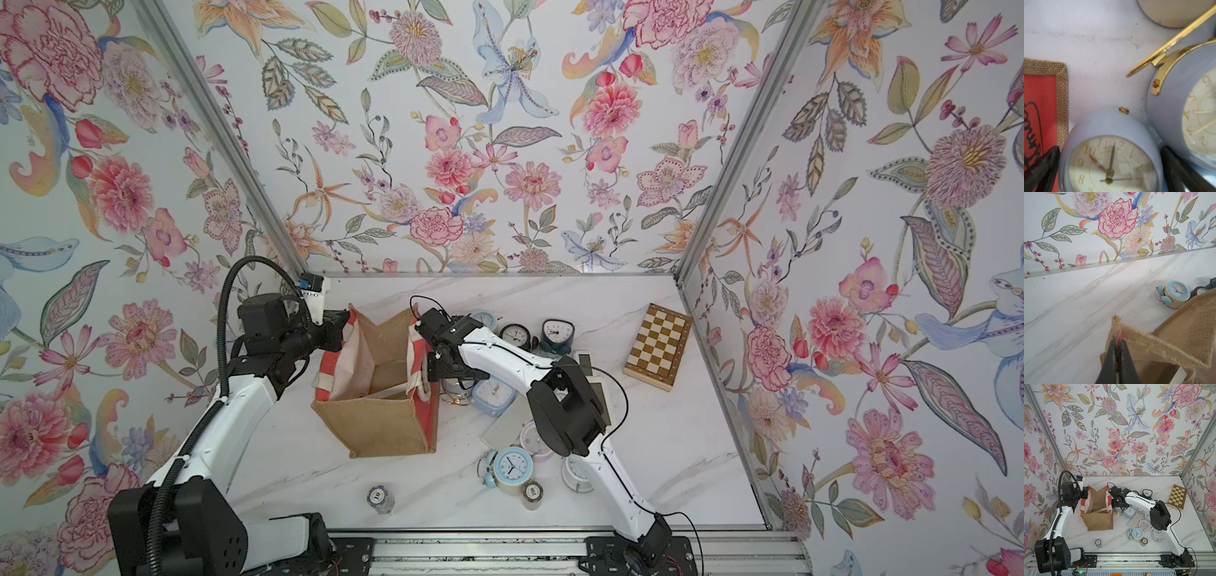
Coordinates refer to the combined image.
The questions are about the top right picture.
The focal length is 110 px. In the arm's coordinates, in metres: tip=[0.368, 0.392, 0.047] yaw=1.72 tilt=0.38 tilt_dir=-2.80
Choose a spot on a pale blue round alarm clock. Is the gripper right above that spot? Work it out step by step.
Pale blue round alarm clock: pixel (1108, 166)
Going straight down, the gripper lands at: (1110, 153)
Offset right in the image ~ 0.000 m
Offset up in the image ~ 0.001 m
Image right, in the arm's axes = (cos(yaw), sin(yaw)) = (cos(1.72), sin(1.72)) = (-0.149, 0.989)
Image up, in the arm's axes = (-sin(yaw), cos(yaw)) = (-0.989, -0.149)
Move = offset right * image right + offset up * image up = 0.000 * (-0.149, 0.989) + 0.001 * (-0.989, -0.149) = (-0.001, 0.000) m
Target = tip + move = (0.368, 0.392) + (-0.001, 0.000) = (0.367, 0.392) m
Length of the move = sqrt((-0.001)**2 + 0.000**2) = 0.001 m
Lined up (within 0.02 m)? 0.001 < 0.02, so yes
